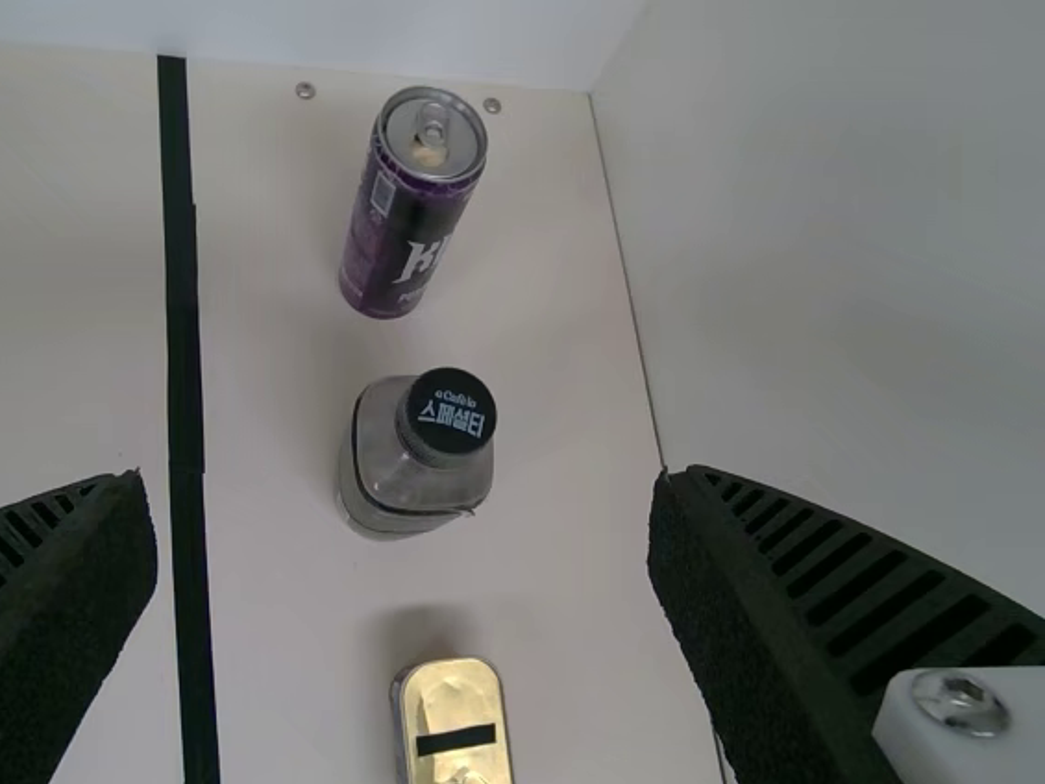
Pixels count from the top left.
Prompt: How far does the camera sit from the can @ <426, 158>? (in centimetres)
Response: 34.6 centimetres

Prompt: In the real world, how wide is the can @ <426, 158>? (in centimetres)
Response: 5.7 centimetres

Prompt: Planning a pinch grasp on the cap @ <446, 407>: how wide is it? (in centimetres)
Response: 4.0 centimetres

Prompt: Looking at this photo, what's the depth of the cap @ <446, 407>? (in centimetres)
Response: 29.7 centimetres

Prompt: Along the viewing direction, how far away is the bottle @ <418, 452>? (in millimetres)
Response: 298 millimetres

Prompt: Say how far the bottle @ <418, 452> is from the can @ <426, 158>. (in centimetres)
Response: 14.8 centimetres

